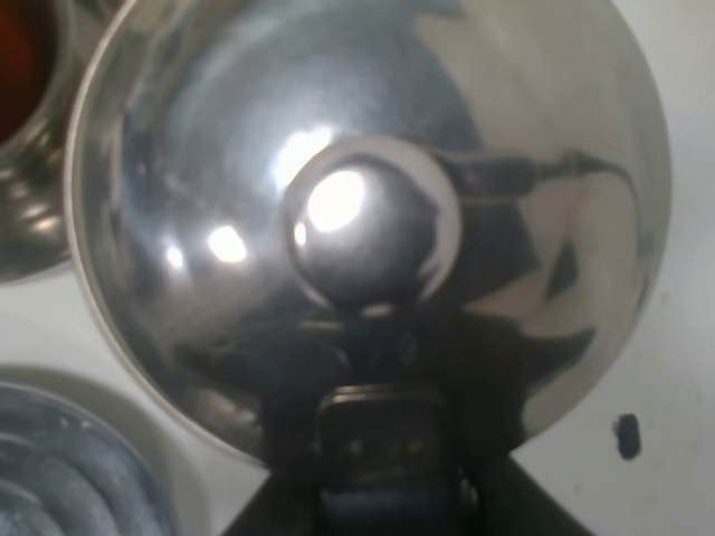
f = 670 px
From the spot at pixel [659, 398], how far is the round dark steel dish at [56, 470]? (Unit: inches)
Answer NOT_FOUND if you can't see it.

6.3 inches

